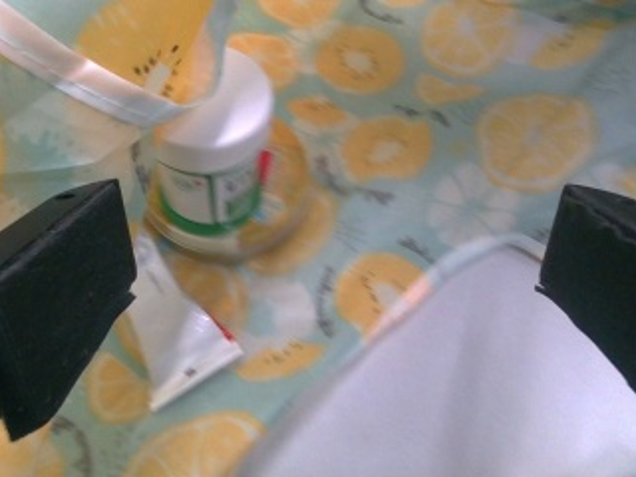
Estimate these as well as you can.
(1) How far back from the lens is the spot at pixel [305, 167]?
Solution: roughly 18.5 centimetres
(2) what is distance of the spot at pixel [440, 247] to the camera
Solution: roughly 19.7 centimetres
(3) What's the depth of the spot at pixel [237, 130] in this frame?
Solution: roughly 12.6 centimetres
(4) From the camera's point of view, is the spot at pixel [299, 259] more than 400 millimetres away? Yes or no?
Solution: no
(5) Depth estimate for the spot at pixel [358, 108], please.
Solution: roughly 22.4 centimetres
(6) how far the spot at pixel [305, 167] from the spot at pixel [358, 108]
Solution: roughly 6.0 centimetres
